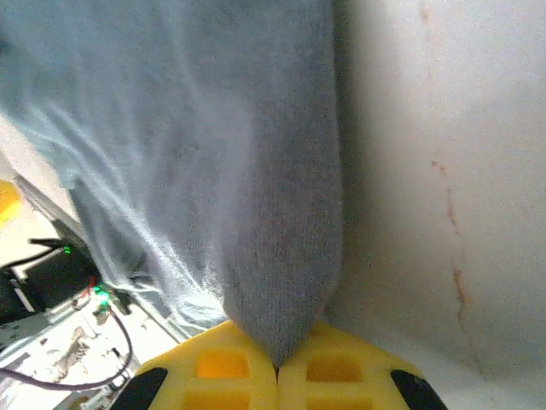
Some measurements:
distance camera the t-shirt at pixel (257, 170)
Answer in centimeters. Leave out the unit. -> 7.5
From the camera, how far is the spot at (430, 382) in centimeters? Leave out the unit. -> 9.2
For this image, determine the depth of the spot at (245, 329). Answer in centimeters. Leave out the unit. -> 7.7
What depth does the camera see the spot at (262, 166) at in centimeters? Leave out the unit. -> 7.4
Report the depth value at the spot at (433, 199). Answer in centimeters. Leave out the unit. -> 6.5
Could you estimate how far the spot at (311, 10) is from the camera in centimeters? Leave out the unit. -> 6.1
